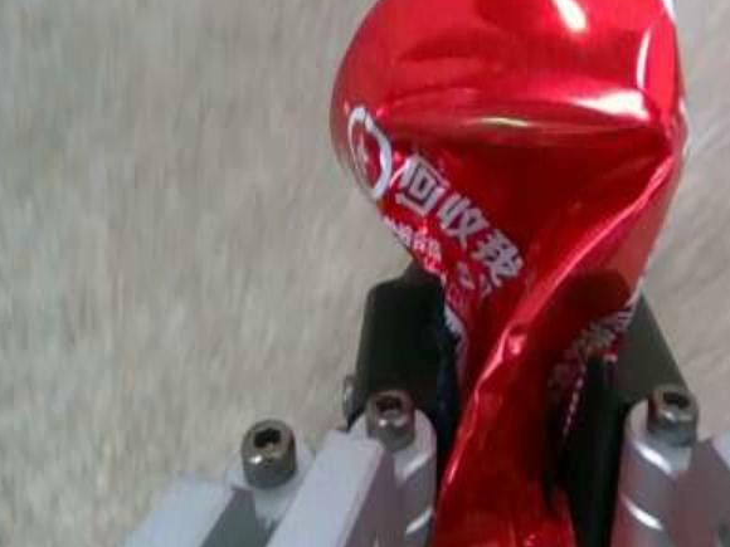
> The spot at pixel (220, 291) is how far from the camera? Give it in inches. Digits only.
6.4
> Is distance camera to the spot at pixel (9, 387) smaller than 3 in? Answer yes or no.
no
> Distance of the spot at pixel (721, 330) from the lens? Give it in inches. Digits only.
5.6
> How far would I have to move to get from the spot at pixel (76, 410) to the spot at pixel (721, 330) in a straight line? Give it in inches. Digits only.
6.4
